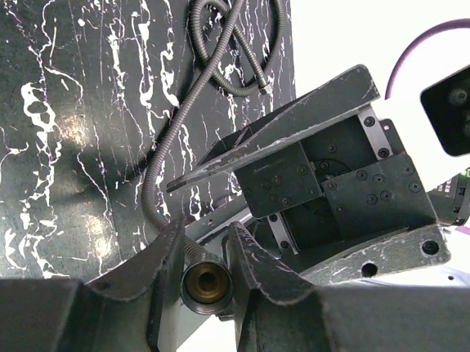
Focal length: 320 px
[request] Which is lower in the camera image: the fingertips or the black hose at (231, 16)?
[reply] The fingertips.
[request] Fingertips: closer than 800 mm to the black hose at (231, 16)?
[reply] Yes.
